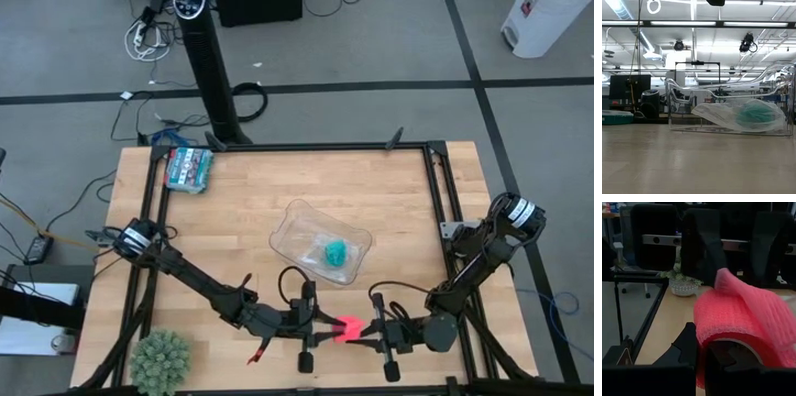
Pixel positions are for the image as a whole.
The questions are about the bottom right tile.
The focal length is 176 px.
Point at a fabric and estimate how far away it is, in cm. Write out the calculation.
Pixel: (748, 323)
Endpoints: (696, 332), (791, 310)
Span in the image = sqrt((791 - 696)**2 + (332 - 310)**2) = 98 px
Physical span ~ 4.6 cm
Distance from the camera = focal length * physical span / span in the image = 176 * 4.6 / 98 = 8.3 cm
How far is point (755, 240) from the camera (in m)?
0.12
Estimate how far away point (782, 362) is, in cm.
7.6
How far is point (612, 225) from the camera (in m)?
2.62
